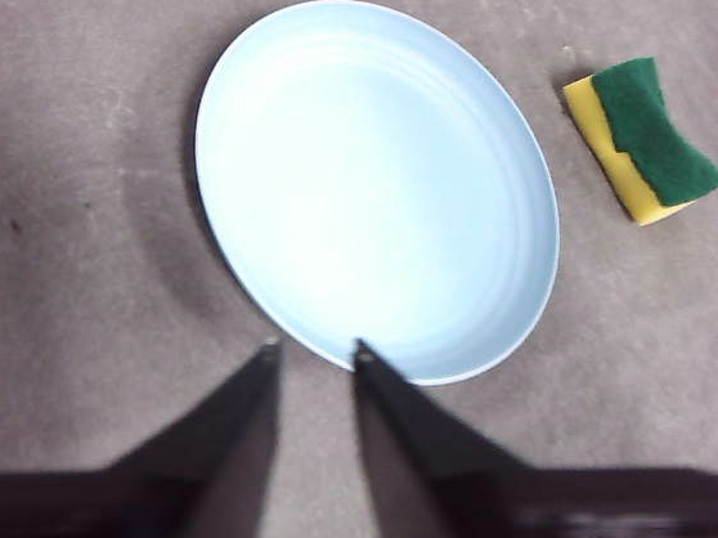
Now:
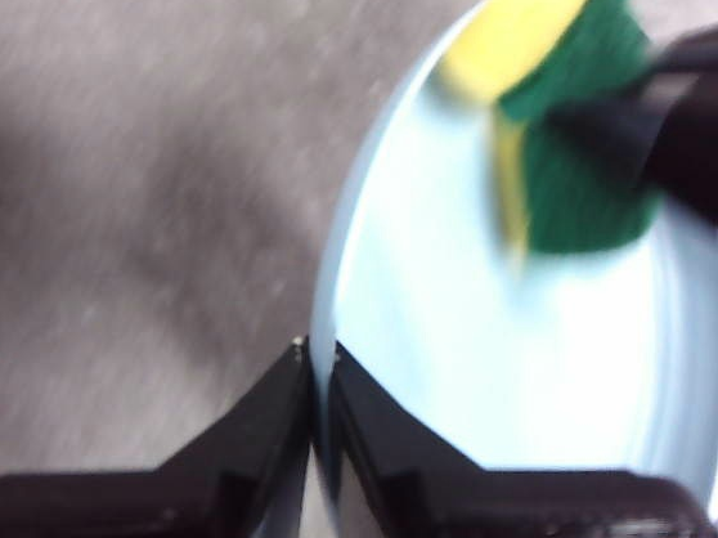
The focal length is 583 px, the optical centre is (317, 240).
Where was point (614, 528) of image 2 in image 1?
on the gripper
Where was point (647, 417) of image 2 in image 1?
out of view
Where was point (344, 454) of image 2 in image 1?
on the gripper
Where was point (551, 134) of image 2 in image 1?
out of view
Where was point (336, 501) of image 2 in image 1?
on the gripper
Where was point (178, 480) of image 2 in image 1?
on the gripper
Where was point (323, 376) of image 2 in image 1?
on the gripper
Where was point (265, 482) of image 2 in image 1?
on the gripper
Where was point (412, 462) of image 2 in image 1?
on the gripper
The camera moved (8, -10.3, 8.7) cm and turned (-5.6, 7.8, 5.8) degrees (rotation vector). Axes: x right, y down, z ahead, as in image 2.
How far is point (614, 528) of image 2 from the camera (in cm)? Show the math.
Same point in image 1: it moves with the camera, so can't triangulate
Depth ≈ 5.2 cm
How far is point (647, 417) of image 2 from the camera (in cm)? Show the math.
Same point in image 1: out of view, so can't triangulate
Depth ≈ 20.5 cm
